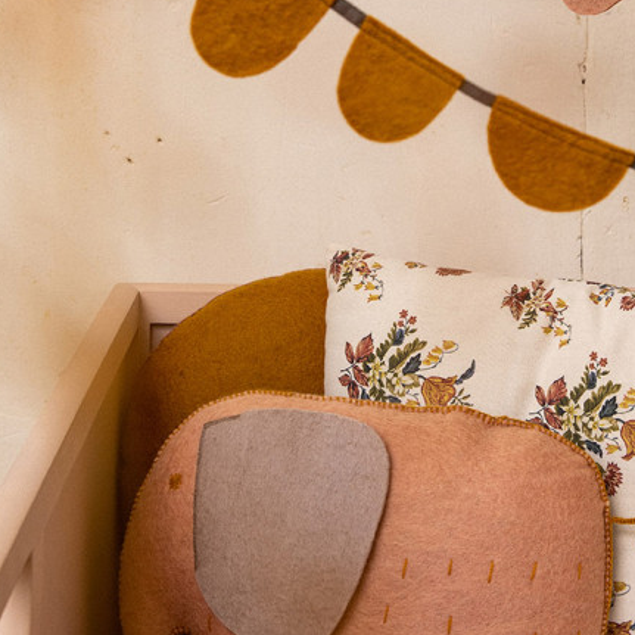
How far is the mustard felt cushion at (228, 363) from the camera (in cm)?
95.5
